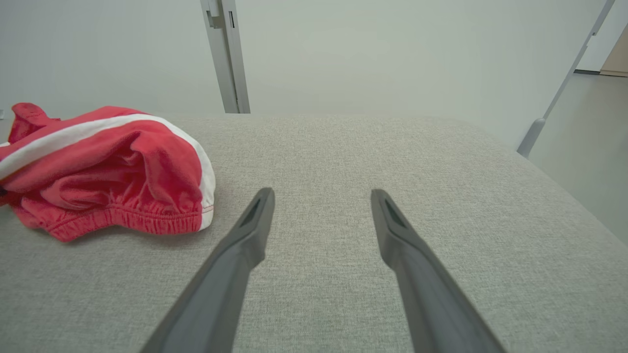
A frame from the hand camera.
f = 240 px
Prompt: Along the viewing direction, how far away is the spot at pixel <441, 97>? (Unit: centimeters) No need to be exact. Say it as you would aloud.
Response: Seventy-one centimetres

Prompt: Next, the distance between the spot at pixel <132, 64> and the spot at pixel <579, 230>. (Unit: centimeters) No need to be exact. Say it as you would aloud.
Response: Ninety-one centimetres

Prompt: Would you say the spot at pixel <132, 64> or the spot at pixel <579, 230> is farther from the camera?
Response: The spot at pixel <132, 64>

Prompt: What depth does the camera see the spot at pixel <352, 338> at? (Unit: centimeters) No need to be exact. Say it as you would aloud.
Response: Fifteen centimetres

Prompt: Depth reading at the spot at pixel <422, 41>? (Unit: centimeters) No need to be exact. Say it as you would aloud.
Response: Sixty-two centimetres

Prompt: At what distance from the camera does the spot at pixel <372, 136> appear? (Unit: centimeters) No need to be exact. Say it as you would aloud.
Response: Thirty-six centimetres

Prompt: What is the distance between the camera and the spot at pixel <67, 151>? (Unit: centimeters) No need to be exact. Say it as you would aloud.
Response: Seventeen centimetres

Prompt: Let me check the distance from the spot at pixel <372, 136> to the spot at pixel <67, 151>. (Unit: centimeters) No need to be exact. Say it as you would aloud.
Response: Thirty-three centimetres

